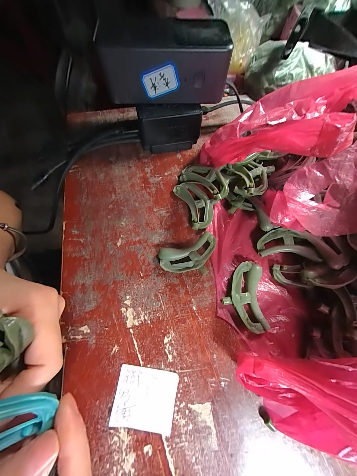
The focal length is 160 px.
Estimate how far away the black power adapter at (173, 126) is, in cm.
21.2
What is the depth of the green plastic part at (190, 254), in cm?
17.6
